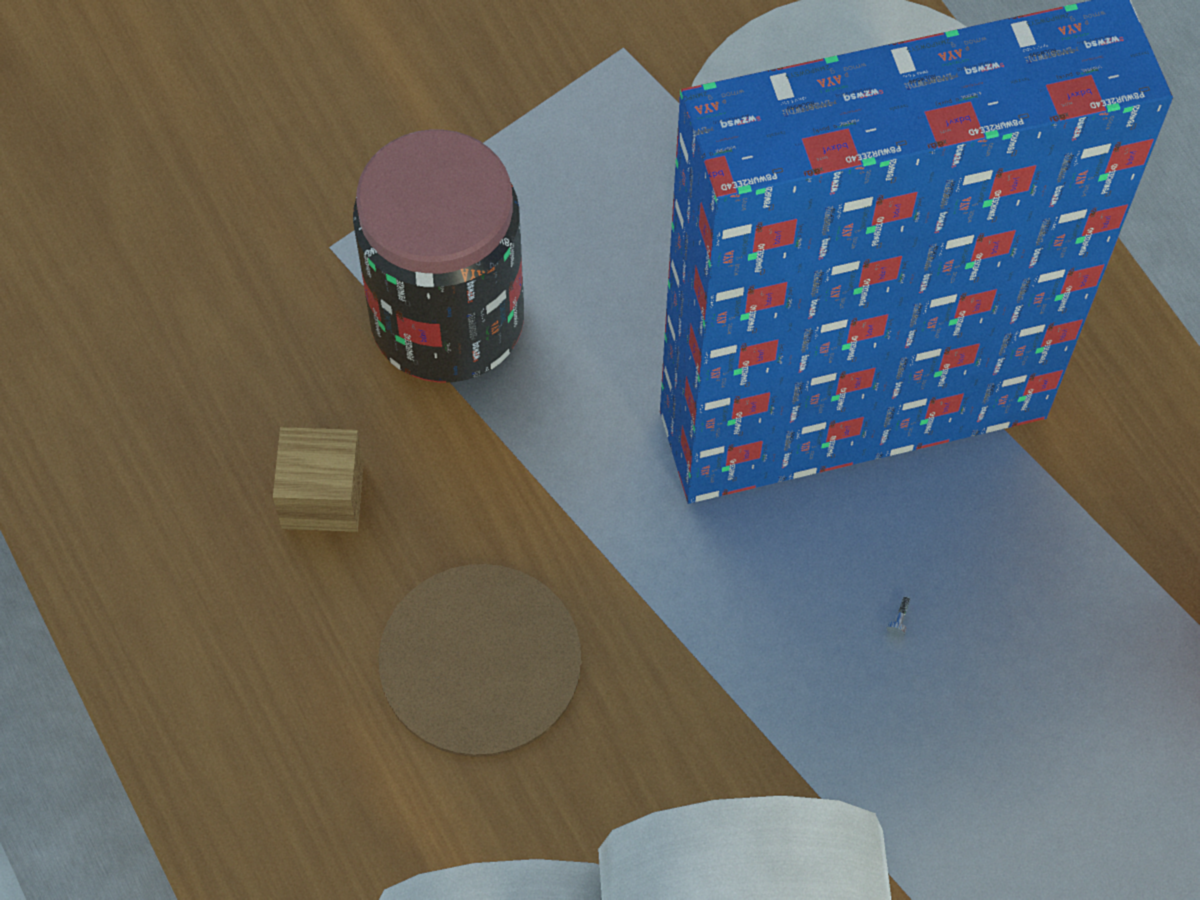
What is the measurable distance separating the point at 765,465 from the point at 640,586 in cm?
8.8

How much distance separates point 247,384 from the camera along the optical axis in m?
1.235

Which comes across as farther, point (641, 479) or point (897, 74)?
point (641, 479)

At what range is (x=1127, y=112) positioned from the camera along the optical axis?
96.5cm

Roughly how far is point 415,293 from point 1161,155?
1427mm

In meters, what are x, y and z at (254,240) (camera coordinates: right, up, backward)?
(-0.186, 0.113, -1.273)

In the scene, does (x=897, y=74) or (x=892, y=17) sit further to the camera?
(x=892, y=17)

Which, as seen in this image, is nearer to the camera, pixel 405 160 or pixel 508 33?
pixel 405 160

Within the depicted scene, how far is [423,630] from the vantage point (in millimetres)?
1172

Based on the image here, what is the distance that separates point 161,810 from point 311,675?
9.7cm

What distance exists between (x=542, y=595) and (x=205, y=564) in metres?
0.171

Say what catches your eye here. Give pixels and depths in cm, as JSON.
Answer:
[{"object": "block", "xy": [318, 479], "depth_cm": 116.9}, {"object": "jar", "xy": [440, 255], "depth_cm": 112.3}]

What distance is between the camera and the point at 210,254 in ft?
4.165

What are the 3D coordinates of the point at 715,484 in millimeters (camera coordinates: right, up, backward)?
(58, -17, -1192)

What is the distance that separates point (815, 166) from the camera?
94.7cm

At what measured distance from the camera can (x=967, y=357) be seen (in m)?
1.135

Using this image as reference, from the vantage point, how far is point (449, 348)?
3.923 ft

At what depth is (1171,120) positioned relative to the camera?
94.92 inches
